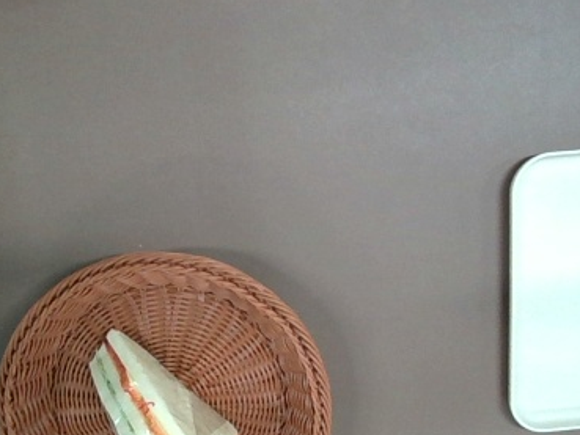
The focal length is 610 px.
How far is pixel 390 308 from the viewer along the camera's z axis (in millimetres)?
571

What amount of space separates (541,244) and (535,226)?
0.017m

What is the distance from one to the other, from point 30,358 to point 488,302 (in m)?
0.418

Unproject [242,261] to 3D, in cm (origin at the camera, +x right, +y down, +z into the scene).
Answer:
(-4.4, 4.1, 55.4)

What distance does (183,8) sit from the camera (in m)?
0.526

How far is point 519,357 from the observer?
1.907ft

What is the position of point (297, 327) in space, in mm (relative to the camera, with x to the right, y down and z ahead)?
(6, 92, 505)

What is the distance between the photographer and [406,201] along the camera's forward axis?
56.0 cm

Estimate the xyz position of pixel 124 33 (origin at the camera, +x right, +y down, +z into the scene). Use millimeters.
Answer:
(-140, -155, 524)

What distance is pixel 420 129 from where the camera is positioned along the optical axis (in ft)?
1.815

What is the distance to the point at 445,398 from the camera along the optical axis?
58.5 centimetres

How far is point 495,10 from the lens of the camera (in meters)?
0.547

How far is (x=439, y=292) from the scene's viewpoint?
0.572 meters

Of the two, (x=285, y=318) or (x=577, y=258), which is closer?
(x=285, y=318)

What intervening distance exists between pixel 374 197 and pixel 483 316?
0.154 meters

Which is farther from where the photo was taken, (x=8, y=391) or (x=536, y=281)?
(x=536, y=281)

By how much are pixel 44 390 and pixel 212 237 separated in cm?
20.8

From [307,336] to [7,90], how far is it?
1.093 ft

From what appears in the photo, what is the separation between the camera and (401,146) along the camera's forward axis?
554 mm

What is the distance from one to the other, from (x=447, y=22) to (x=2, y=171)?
0.406 metres

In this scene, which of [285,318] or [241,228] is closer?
[285,318]
